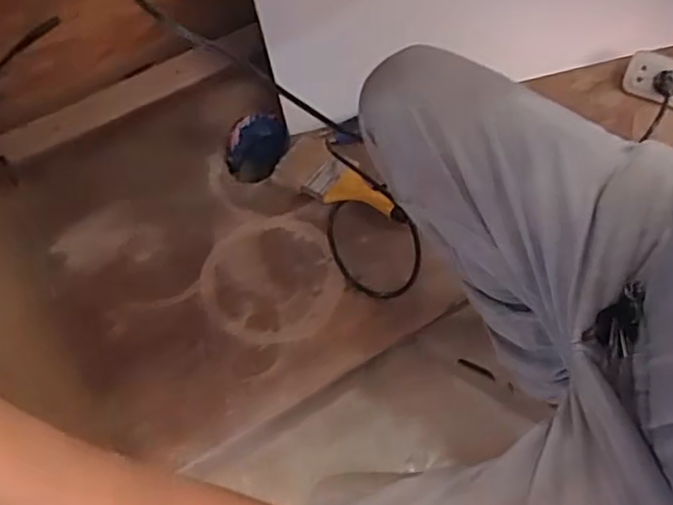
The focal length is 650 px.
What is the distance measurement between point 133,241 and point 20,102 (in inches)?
10.53

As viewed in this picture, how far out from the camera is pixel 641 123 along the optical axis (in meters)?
0.836

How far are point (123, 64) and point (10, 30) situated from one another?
139mm

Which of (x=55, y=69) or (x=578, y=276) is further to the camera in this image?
(x=55, y=69)

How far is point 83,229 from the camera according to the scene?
33.96 inches

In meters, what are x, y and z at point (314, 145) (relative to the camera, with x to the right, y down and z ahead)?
(-0.028, -0.140, 0.861)

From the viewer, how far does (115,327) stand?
795mm

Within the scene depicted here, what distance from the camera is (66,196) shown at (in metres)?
0.888

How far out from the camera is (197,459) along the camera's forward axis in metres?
0.718

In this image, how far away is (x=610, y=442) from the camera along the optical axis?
40.8cm

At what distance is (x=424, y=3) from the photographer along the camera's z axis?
2.690ft

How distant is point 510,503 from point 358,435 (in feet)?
1.455

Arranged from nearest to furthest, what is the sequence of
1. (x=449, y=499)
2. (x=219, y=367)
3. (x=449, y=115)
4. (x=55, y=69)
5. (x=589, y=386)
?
(x=449, y=499)
(x=589, y=386)
(x=449, y=115)
(x=219, y=367)
(x=55, y=69)

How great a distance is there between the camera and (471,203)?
1.690ft

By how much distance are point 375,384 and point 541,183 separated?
0.414 meters

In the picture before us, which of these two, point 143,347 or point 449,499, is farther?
point 143,347

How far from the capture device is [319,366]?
747 millimetres

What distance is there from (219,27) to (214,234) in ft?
1.131

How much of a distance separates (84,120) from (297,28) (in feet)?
1.169

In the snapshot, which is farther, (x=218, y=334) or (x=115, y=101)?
(x=115, y=101)

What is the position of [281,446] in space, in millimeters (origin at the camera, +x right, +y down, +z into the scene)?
(-64, 230, 782)

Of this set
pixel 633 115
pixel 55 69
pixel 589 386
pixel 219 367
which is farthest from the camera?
pixel 55 69

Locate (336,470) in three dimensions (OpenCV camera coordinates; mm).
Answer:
(1, 259, 778)
